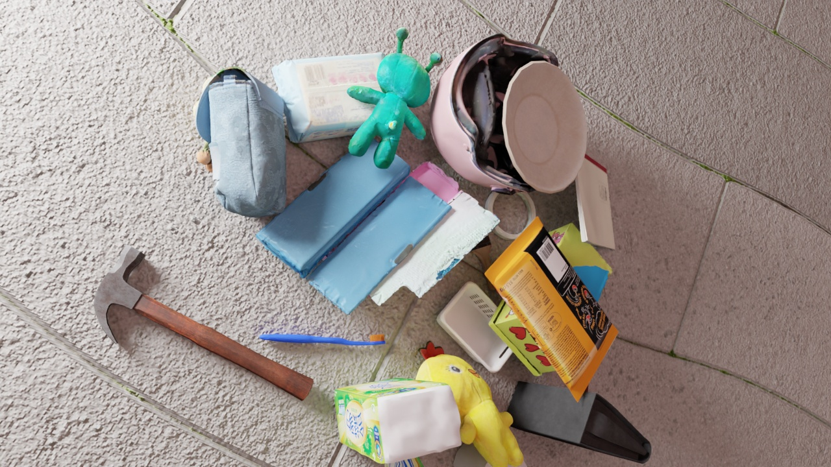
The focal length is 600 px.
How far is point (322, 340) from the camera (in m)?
0.836
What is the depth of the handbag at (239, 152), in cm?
79.1
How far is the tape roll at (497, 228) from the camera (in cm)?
99.6
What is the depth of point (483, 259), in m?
0.959
